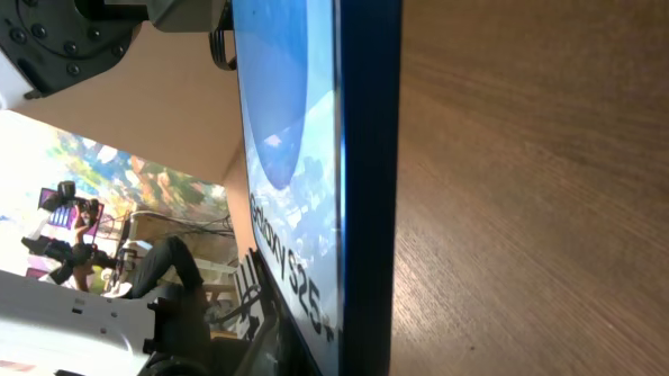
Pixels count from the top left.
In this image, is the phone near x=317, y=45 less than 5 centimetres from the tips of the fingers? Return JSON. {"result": false}
